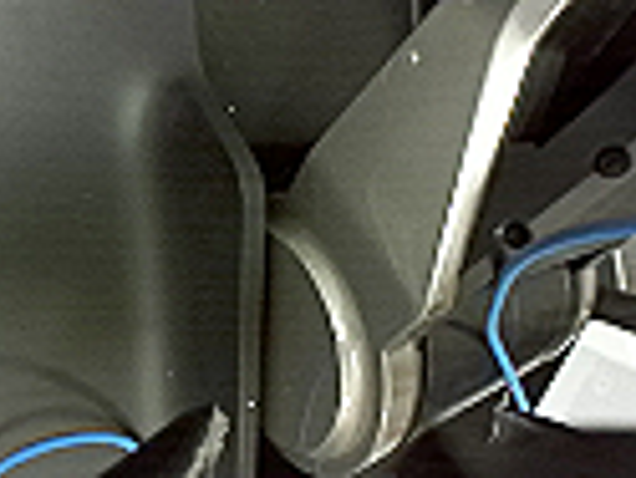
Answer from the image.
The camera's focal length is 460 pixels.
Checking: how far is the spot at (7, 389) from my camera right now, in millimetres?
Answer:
163 millimetres.
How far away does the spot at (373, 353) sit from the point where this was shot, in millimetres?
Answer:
159 millimetres.
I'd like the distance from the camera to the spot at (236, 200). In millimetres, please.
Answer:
173 millimetres.
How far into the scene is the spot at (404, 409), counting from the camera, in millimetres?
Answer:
166 millimetres.
